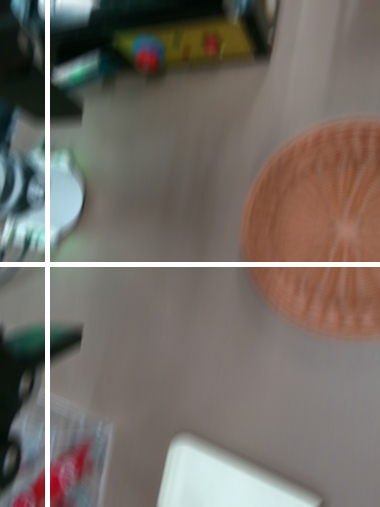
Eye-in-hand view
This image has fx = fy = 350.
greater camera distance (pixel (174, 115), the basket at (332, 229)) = Pixel (174, 115)
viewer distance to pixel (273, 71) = 58 cm
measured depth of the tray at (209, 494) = 57 cm
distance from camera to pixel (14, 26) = 10 cm
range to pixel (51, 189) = 65 cm
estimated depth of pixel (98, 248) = 71 cm
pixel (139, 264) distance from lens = 67 cm
